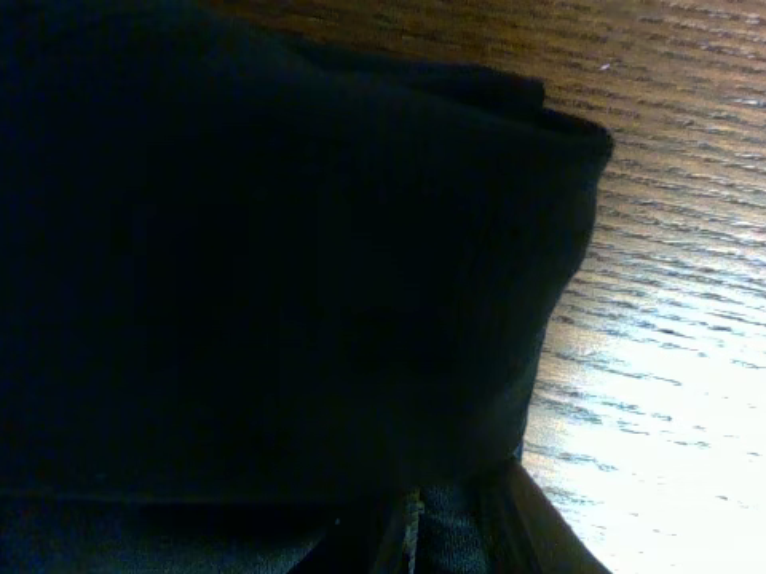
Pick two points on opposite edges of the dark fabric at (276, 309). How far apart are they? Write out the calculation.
Actual size ≈ 8.0 cm
Endpoints: (276, 39), (276, 503)
Size in pixels = 503 - 39 = 464 px
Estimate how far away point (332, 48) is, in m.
0.07
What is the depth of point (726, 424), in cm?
8.9
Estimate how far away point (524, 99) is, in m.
0.07
